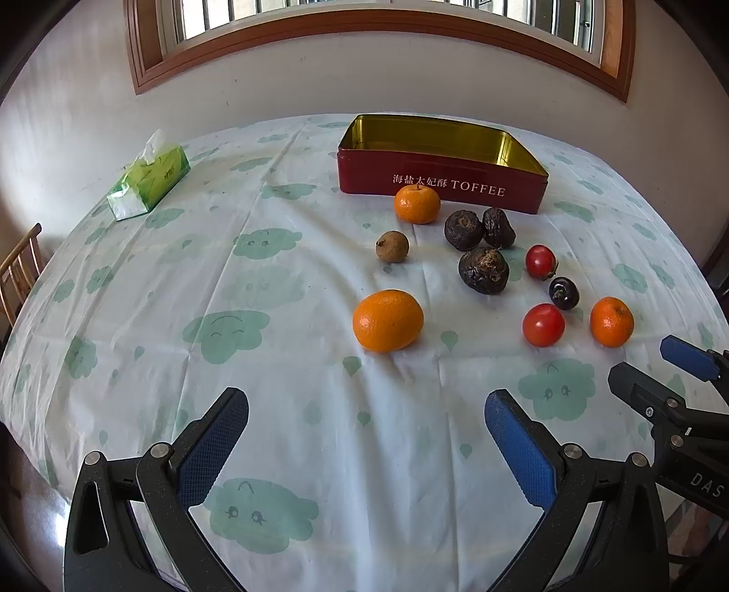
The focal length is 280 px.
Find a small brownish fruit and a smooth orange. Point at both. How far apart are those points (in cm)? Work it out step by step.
Small brownish fruit: pixel (391, 247), depth ≈ 20.3 cm
Smooth orange: pixel (388, 319), depth ≈ 15.2 cm
Gap across the image ≈ 5.1 cm
Depth gap = 20.3 - 15.2 = 5.1 cm
Distance = sqrt(gap across the image^2 + depth gap^2) = sqrt(5.1^2 + 5.1^2) = 7.2 cm
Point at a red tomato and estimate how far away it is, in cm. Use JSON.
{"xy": [542, 325], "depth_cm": 15.3}
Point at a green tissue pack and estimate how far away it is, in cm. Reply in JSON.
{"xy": [155, 171], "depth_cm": 30.0}
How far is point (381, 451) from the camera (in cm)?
13.3
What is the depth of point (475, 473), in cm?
12.2
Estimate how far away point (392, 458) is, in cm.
13.0
